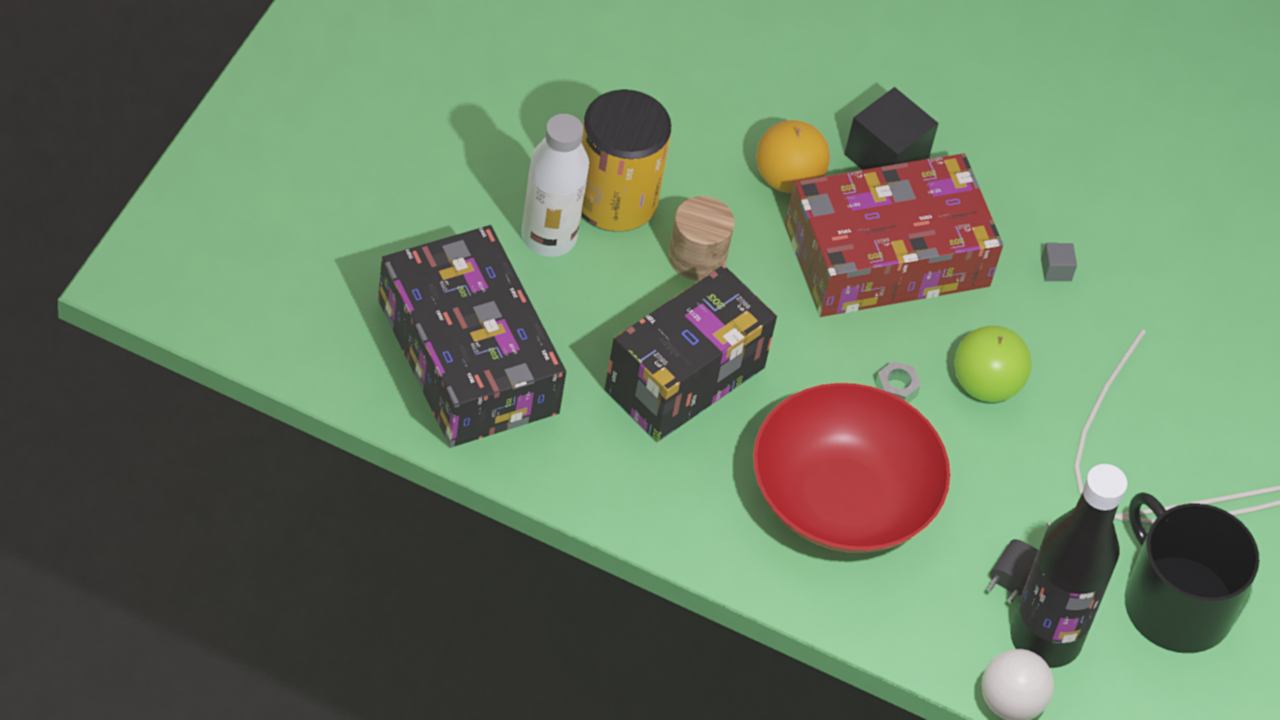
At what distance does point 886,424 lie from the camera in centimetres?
305.6

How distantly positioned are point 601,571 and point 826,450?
2.338 feet

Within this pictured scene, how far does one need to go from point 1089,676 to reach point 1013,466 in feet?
0.668

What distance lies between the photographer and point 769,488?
3007 mm

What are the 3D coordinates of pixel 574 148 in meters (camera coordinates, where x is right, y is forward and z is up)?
(-0.054, 3.042, 0.174)

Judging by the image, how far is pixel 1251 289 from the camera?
10.520 ft

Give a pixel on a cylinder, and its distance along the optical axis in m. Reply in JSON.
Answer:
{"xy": [700, 237], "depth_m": 3.106}

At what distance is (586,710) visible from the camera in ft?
11.930

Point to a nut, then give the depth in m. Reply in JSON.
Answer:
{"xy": [901, 375], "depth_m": 3.104}

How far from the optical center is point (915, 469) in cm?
304.1

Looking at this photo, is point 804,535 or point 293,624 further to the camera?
point 293,624

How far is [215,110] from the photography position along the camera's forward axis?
10.484 feet

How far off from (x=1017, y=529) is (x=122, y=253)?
0.779 metres

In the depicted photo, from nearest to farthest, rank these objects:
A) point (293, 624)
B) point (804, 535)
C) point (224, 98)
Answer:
point (804, 535), point (224, 98), point (293, 624)

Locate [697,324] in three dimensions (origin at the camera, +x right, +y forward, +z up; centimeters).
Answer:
(4.7, 302.6, 2.9)

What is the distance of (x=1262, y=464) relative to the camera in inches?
122.14

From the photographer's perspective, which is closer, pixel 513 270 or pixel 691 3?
pixel 513 270

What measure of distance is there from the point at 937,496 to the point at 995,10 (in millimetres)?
558

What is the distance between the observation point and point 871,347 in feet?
10.261
